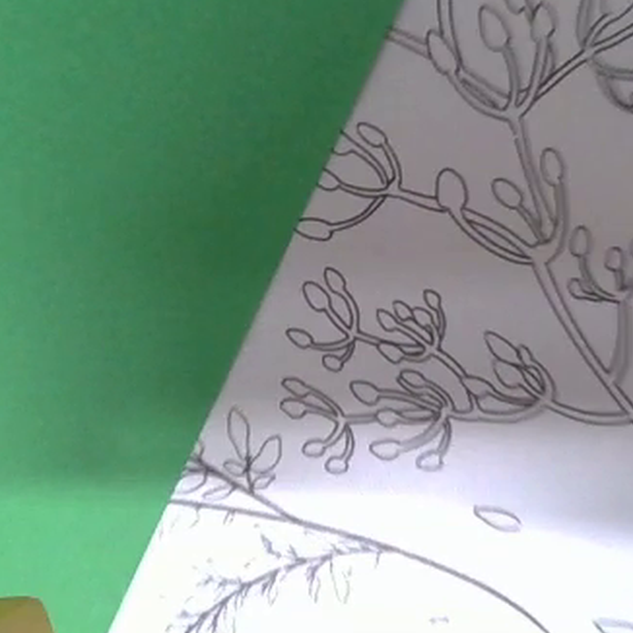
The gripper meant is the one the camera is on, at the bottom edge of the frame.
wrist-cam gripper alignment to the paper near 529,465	right 15 mm, up 9 mm
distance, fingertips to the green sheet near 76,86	87 mm
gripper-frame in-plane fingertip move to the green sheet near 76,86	left 49 mm, up 59 mm
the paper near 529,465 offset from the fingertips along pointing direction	23 mm
